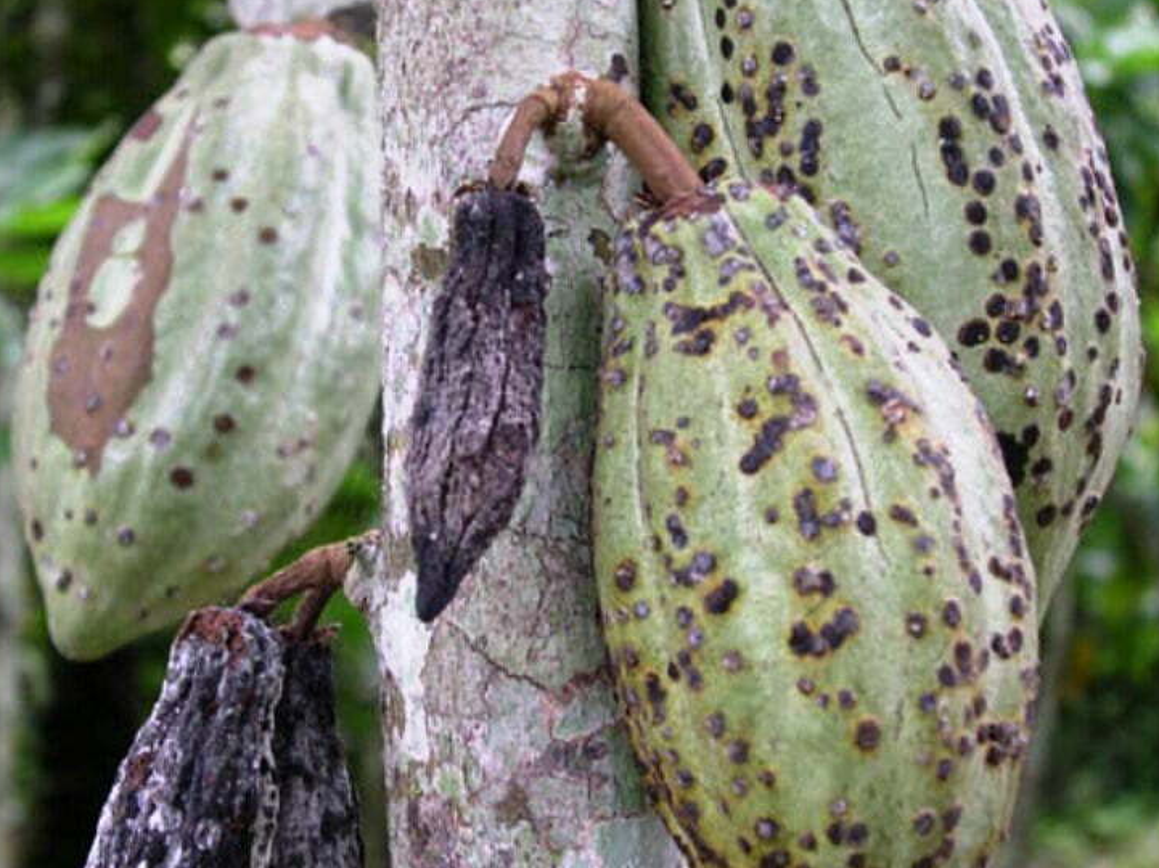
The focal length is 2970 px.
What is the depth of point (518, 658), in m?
0.576
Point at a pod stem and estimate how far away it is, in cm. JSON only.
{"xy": [603, 122], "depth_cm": 57.9}
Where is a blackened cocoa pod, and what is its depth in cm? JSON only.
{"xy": [476, 391], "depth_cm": 55.1}
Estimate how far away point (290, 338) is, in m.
0.812
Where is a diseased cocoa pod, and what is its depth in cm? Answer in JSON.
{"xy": [204, 338], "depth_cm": 79.6}
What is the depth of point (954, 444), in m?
0.559
